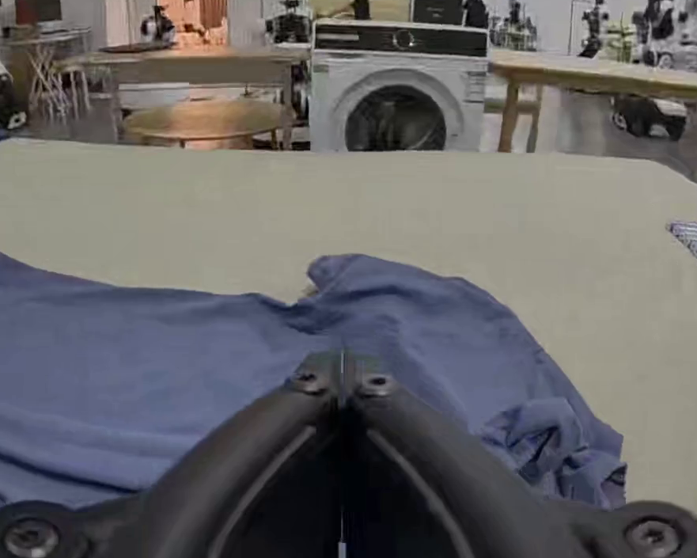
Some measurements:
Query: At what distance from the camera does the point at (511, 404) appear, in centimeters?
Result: 34.3
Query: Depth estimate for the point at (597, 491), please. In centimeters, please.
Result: 26.0
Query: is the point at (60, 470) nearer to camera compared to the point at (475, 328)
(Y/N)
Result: Y
